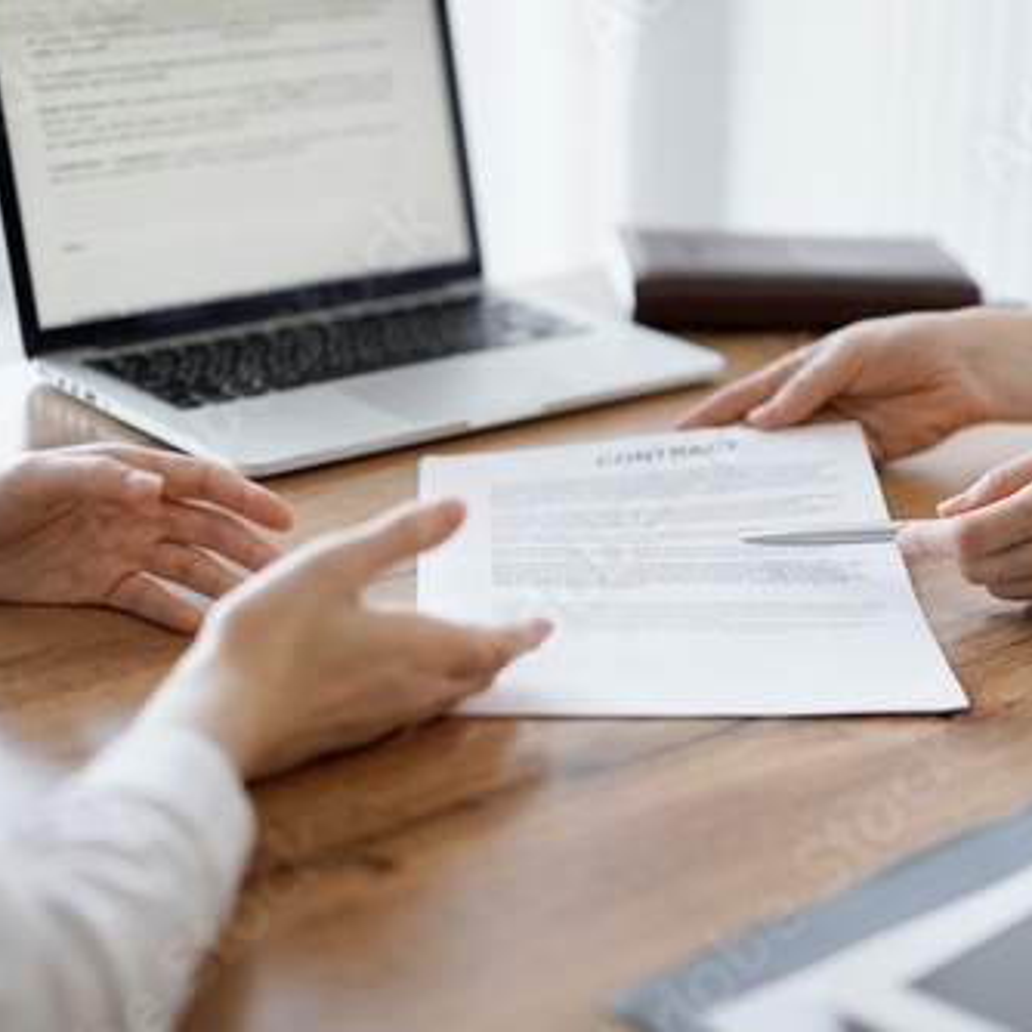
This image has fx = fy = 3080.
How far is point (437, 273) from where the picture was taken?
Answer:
1.68 m
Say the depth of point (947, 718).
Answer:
1.21 m
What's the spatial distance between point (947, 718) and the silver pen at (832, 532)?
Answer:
0.16 m
